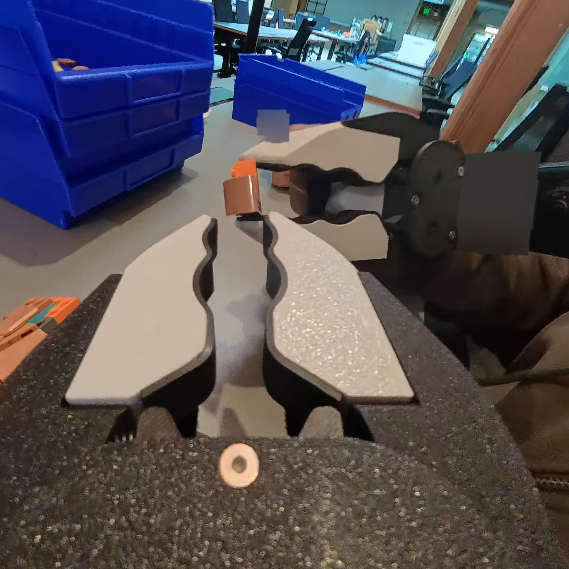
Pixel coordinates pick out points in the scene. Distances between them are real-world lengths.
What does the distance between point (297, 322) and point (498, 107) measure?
1.724m

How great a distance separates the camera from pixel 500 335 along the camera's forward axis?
0.379 m

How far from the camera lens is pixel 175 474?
51mm

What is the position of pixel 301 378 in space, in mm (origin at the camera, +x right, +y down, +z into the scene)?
(2, 18, 71)

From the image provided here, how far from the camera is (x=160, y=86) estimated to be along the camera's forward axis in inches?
10.04

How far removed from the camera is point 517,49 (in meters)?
1.253

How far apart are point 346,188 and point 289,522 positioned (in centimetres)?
19.2

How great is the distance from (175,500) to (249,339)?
0.192 metres

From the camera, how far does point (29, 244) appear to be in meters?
0.236

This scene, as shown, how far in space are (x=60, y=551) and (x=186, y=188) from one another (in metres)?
0.364

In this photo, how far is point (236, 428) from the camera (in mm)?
194

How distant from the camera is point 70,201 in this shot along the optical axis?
223 mm

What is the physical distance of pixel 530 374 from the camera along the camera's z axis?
8.83 inches

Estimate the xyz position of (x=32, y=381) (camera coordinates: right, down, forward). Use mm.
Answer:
(-51, 19, 63)

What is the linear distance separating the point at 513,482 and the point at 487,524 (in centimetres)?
1.2

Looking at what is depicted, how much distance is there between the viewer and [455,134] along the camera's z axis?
1.486 meters

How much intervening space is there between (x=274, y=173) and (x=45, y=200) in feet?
0.862

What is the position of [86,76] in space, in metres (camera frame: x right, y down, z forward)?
(-0.132, -0.138, 0.185)
